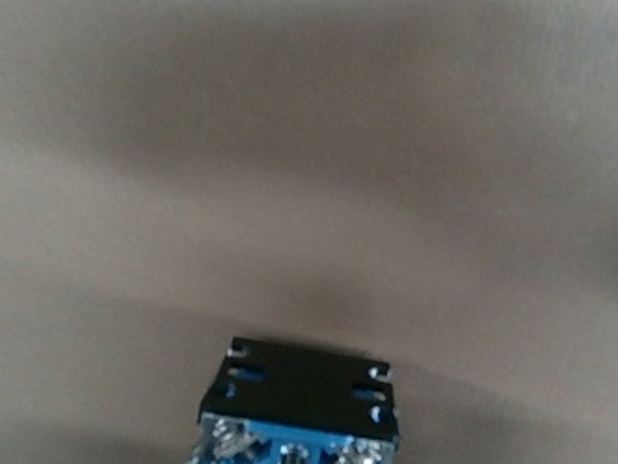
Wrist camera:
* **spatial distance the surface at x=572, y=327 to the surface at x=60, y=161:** 0.10 meters
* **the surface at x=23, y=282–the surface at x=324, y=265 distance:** 0.06 meters
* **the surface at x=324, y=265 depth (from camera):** 0.14 meters
